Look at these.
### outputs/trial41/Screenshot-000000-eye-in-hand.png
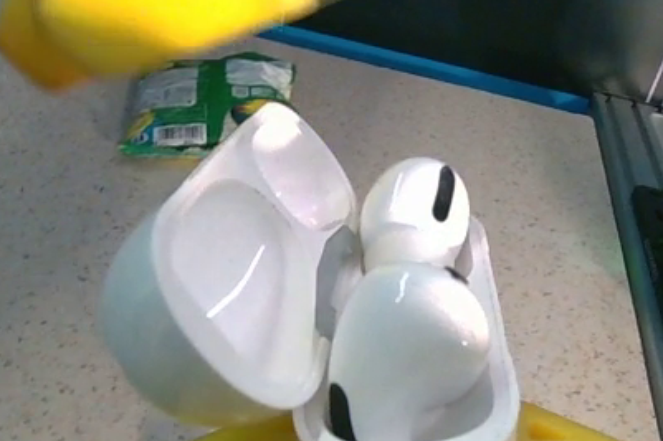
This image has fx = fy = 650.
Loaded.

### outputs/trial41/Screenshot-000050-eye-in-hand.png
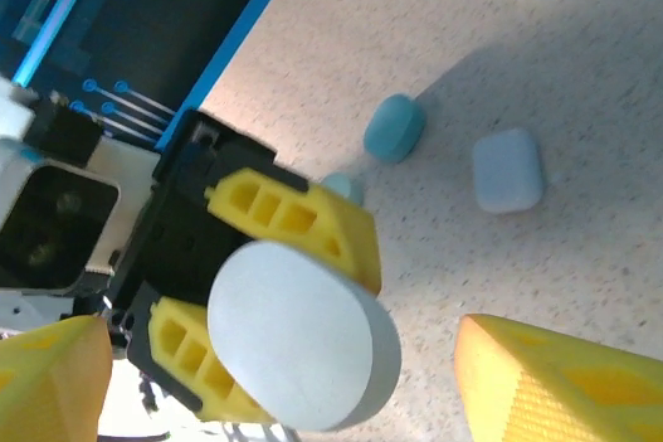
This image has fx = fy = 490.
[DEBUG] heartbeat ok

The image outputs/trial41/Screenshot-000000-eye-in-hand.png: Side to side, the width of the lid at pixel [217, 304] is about 2.1 centimetres.
